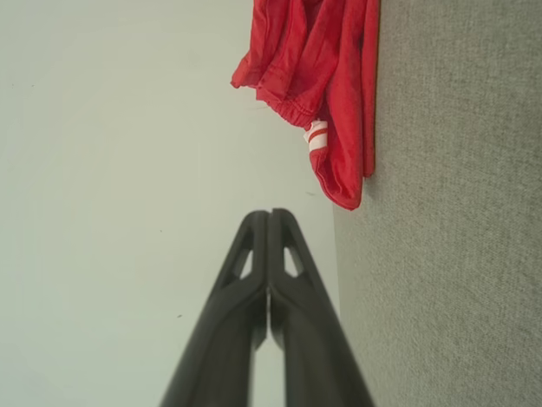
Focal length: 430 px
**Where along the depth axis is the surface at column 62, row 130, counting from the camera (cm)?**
53.6 cm

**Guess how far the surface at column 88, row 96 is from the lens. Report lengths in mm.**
522 mm

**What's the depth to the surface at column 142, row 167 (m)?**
0.573 m

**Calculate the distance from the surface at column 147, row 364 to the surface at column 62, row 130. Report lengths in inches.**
16.0 in

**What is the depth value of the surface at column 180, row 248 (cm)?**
63.6 cm

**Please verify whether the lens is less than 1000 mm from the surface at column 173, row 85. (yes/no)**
yes

